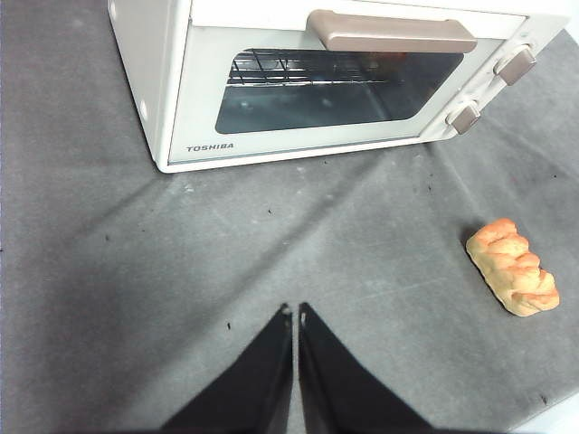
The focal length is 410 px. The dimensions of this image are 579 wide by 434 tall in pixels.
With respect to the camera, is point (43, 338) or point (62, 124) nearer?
point (43, 338)

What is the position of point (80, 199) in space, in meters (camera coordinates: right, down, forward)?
(-0.178, -0.015, 0.343)

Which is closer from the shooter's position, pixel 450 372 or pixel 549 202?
pixel 450 372

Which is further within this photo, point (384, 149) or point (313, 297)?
point (384, 149)

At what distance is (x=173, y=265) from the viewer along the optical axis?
0.341m

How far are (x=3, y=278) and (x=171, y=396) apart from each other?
5.76 inches

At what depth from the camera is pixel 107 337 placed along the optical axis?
0.298 metres

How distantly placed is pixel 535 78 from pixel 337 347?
2.723ft

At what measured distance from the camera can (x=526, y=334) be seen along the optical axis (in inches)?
17.31

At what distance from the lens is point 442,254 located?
45.3 centimetres

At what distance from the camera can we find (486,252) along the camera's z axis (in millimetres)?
444

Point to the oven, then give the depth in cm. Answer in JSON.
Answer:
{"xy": [180, 91], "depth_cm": 27.3}

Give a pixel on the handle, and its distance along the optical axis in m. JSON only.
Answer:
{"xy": [393, 33], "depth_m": 0.269}

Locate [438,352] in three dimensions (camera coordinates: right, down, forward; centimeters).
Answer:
(13.4, 12.8, 39.0)

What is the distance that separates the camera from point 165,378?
0.977 ft

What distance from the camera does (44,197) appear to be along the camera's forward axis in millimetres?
333

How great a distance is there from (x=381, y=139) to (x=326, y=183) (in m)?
0.082

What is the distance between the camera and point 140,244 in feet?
1.117
